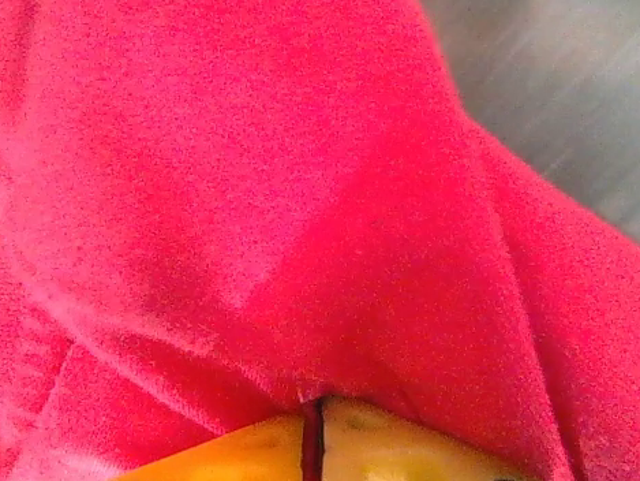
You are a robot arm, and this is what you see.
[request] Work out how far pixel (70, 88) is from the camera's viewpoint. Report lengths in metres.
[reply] 0.084m or so.
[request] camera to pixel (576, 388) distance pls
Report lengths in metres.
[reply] Depth: 0.082m.
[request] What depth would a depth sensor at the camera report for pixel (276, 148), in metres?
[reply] I'd say 0.081m.
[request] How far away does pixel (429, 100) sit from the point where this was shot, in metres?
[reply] Somewhere near 0.078m.
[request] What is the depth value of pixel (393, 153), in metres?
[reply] The depth is 0.081m.
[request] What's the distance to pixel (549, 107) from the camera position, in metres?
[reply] 0.074m.
